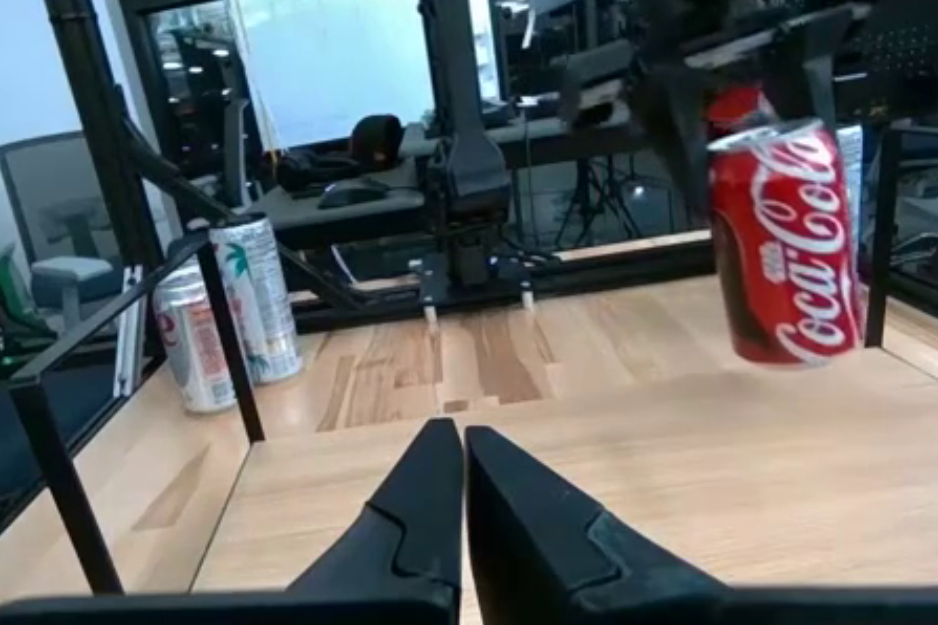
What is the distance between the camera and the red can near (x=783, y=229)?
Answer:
35 cm
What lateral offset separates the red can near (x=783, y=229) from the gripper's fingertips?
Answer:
right by 18 cm
